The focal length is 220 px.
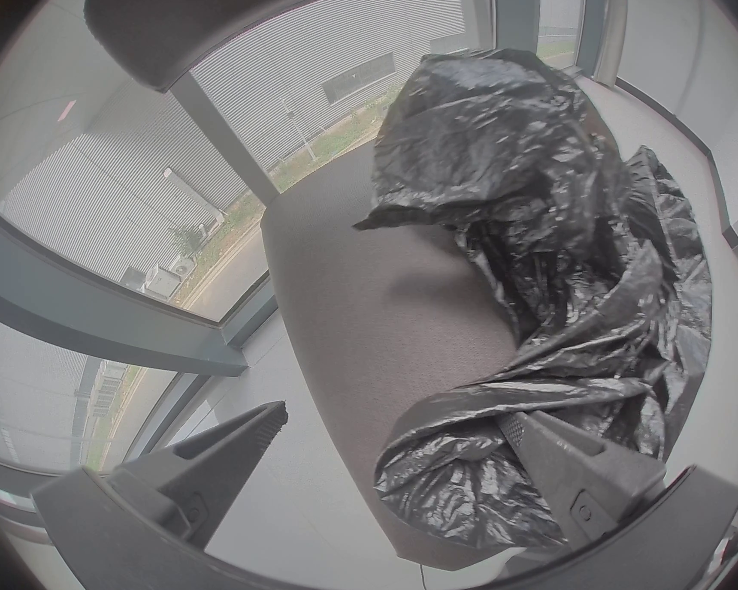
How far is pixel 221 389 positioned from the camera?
0.67 meters

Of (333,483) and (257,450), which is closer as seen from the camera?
(257,450)

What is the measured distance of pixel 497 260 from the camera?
0.12 metres

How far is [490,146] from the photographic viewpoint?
6.5cm

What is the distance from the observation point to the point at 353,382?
0.14 metres

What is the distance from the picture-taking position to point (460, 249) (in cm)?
14.5

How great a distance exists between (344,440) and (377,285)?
10.7cm

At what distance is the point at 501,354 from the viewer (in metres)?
0.11

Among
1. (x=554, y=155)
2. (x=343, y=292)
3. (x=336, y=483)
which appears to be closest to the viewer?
(x=554, y=155)

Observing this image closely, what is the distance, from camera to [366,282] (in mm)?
159

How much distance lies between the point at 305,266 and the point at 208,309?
62.6 cm

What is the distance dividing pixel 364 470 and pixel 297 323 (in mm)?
115

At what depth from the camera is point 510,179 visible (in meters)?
0.07

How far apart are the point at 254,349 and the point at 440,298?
28.29 inches

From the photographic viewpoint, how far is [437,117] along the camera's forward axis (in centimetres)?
7.3

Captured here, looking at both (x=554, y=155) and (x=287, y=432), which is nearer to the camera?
(x=554, y=155)

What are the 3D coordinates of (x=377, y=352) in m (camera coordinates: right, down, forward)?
(0.005, 0.036, 0.139)

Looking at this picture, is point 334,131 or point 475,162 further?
point 334,131

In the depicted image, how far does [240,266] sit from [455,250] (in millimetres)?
645

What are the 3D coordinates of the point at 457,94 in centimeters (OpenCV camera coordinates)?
(3.4, -8.0, 6.5)

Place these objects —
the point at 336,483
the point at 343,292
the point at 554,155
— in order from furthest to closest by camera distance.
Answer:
the point at 336,483, the point at 343,292, the point at 554,155

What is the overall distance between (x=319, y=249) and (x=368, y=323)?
0.08 m

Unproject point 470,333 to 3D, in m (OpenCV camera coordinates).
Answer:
(0.061, 0.023, 0.124)
